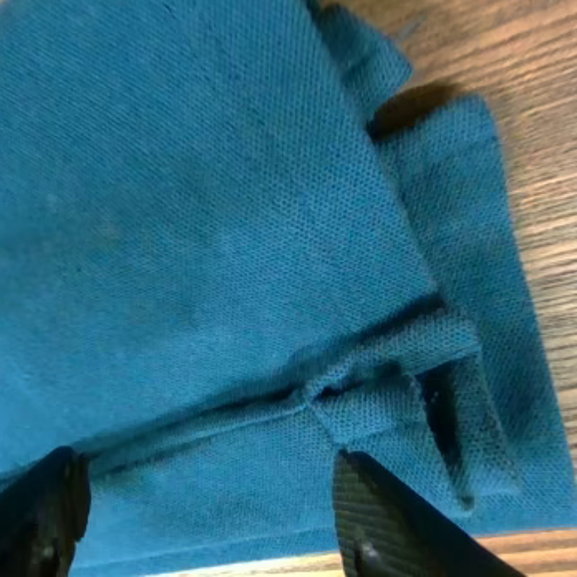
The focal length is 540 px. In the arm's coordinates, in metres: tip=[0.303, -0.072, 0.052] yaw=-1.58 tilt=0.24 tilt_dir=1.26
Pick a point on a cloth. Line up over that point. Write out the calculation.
Cloth: at (110, 259)
Where the gripper would land: (254, 347)
Offset right in the image ≈ -0.039 m
Offset up in the image ≈ 0.020 m
Image right, in the arm's axes = (cos(yaw), sin(yaw)) = (cos(-1.58), sin(-1.58)) = (-0.009, -1.000)
Image up, in the arm's axes = (-sin(yaw), cos(yaw)) = (1.000, -0.009)
Move = offset right × image right + offset up × image up = -0.039 × (-0.009, -1.000) + 0.020 × (1.000, -0.009) = (0.020, 0.039) m
Target = tip + move = (0.303, -0.072) + (0.020, 0.039) = (0.323, -0.033) m
Distance to move = √(0.020² + 0.039²) = 0.044 m
Lined up before the move (within 0.02 m)? 0.044 ≥ 0.02, so no
